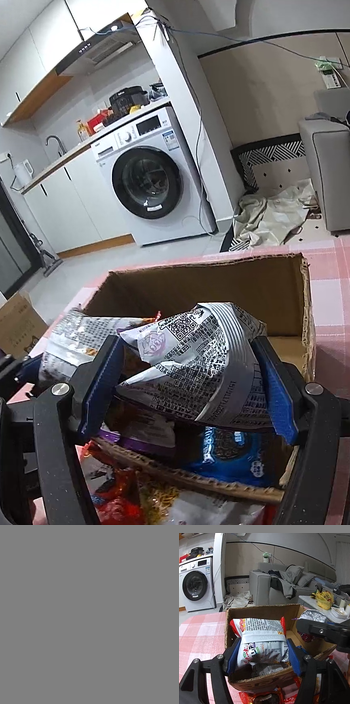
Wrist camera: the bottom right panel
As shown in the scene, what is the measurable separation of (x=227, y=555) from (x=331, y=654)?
116.24 inches

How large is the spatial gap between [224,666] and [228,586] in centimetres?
275.0

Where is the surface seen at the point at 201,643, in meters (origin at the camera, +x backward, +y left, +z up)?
(-0.286, 0.266, -0.108)

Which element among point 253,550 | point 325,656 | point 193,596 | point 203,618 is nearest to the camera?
point 325,656

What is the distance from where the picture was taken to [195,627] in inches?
13.99

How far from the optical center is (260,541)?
1.951 meters

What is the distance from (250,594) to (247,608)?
91.23 inches

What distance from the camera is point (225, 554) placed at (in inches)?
74.45

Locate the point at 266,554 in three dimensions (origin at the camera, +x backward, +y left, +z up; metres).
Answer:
(-2.254, -0.079, 2.038)

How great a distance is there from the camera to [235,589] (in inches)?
99.52

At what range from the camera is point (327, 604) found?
96.6 centimetres

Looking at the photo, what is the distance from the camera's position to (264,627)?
0.118 meters

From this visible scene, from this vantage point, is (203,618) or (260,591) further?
(260,591)

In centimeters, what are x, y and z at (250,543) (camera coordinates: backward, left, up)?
(-192.4, 41.4, 227.3)

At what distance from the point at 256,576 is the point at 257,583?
6.34 inches

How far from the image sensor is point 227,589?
242.3cm

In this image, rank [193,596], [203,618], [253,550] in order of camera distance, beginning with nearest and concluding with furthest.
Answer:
[203,618], [193,596], [253,550]

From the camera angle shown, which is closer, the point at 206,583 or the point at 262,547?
the point at 206,583

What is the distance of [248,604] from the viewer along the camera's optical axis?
2.210 m

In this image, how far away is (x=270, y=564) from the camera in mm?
2383

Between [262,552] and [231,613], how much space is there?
9.230ft

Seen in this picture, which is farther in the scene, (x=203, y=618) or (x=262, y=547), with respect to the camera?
(x=262, y=547)

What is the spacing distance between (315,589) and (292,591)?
3.041 feet
